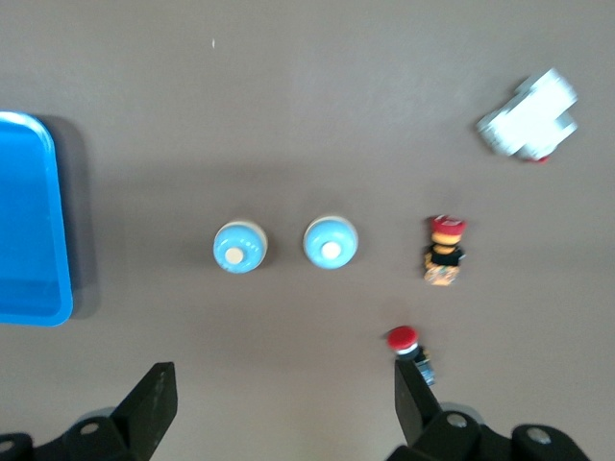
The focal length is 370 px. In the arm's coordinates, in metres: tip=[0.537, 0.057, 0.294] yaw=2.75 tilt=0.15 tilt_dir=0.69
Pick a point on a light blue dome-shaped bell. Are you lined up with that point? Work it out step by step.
Light blue dome-shaped bell: at (332, 239)
Going straight down, the gripper lands at: (315, 223)
Gap right in the picture ≈ 0.020 m
Gap up in the picture ≈ -0.014 m
Picture right, in the arm's axes = (cos(yaw), sin(yaw)) = (cos(2.75), sin(2.75)) = (-0.924, 0.382)
Picture up, in the arm's axes = (-sin(yaw), cos(yaw)) = (-0.382, -0.924)
Move = gap right * picture right + gap up * picture up = 0.020 * (-0.924, 0.382) + (-0.014) * (-0.382, -0.924) = (-0.013, 0.021) m
Goal = tip + move = (0.537, 0.057) + (-0.013, 0.021) = (0.524, 0.078) m
Length of the move = sqrt((-0.013)^2 + 0.021^2) = 0.025 m
Lined up (within 0.02 m)? 0.025 >= 0.02, so no
